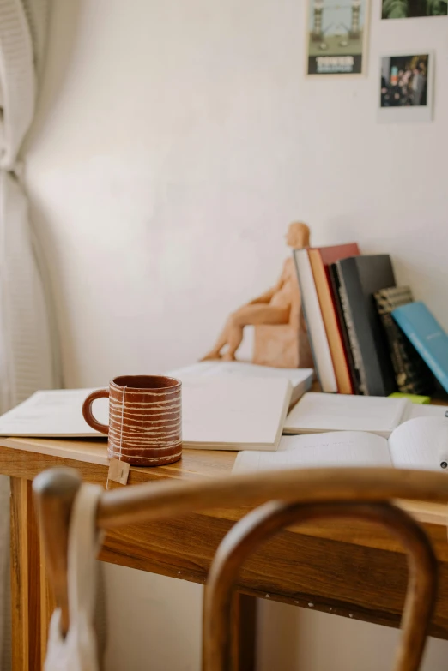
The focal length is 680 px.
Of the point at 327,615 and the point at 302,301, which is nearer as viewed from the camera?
the point at 302,301

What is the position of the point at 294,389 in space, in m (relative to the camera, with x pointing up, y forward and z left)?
(-0.09, 1.10, -0.11)

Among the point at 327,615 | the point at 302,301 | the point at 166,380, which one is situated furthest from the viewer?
the point at 327,615

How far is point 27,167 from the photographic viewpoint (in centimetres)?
162

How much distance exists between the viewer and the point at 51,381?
159 centimetres

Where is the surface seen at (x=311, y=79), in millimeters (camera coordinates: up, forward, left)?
(507, 1344, -172)

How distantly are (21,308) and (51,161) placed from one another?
359mm

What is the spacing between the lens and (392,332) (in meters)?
1.16

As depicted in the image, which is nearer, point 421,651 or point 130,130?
point 421,651

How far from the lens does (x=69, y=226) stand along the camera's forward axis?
5.26 feet

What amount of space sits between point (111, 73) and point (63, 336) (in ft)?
2.03

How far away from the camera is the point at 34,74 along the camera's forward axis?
1509mm

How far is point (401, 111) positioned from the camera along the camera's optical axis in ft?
4.20

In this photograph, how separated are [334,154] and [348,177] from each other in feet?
0.18

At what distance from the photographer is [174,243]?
150 centimetres

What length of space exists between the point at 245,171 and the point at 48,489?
1.12 m

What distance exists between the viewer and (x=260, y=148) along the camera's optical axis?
1.40m

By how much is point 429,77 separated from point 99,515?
113cm

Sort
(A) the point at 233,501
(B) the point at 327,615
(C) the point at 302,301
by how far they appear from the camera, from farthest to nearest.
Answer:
(B) the point at 327,615
(C) the point at 302,301
(A) the point at 233,501

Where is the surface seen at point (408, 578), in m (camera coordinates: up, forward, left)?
(-0.25, 0.69, -0.19)

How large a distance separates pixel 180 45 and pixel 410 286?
70 centimetres

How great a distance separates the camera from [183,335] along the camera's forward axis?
1.52m
